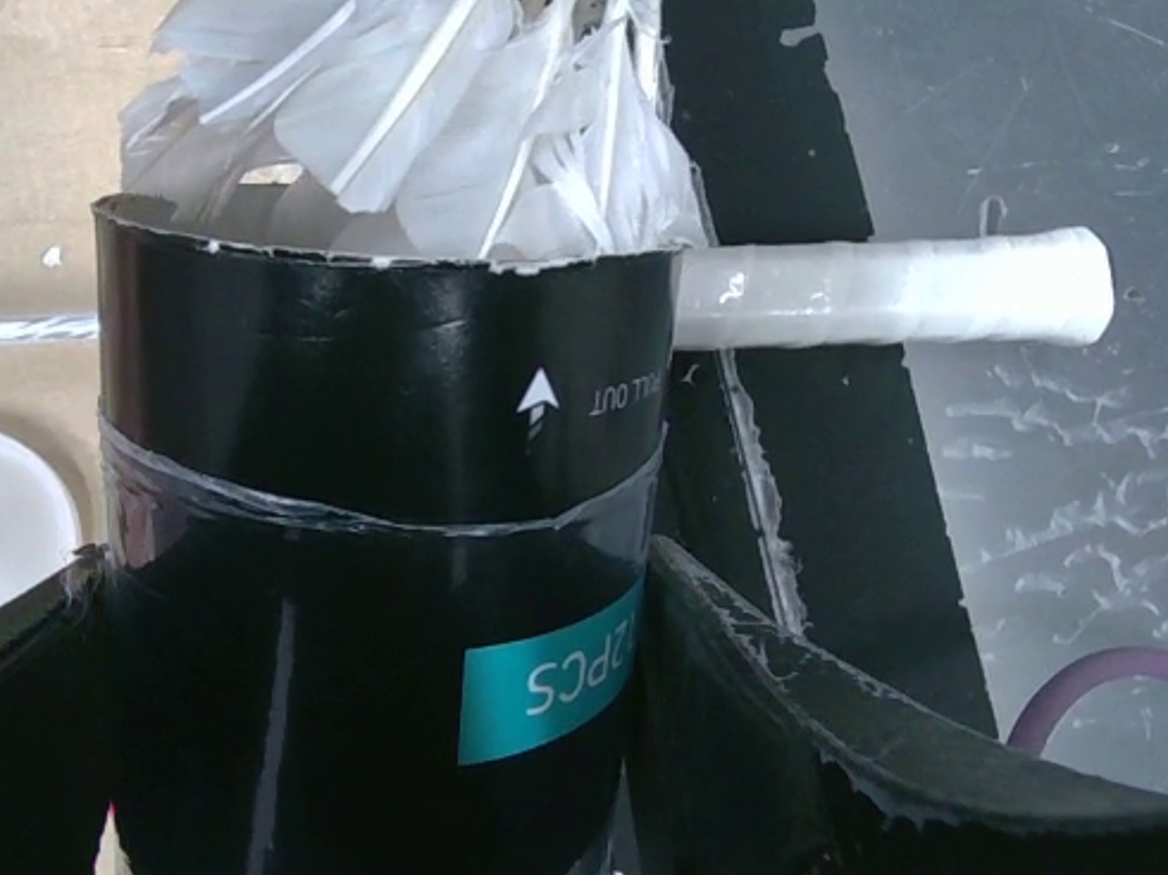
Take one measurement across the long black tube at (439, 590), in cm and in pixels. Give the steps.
Real size ~ 5.5 cm
Edges: (116, 570), (634, 603)
Size in pixels = sqrt((634 - 116)**2 + (603 - 570)**2) = 519 px
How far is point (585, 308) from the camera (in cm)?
9.4
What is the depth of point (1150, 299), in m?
0.280
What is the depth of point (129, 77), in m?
0.289
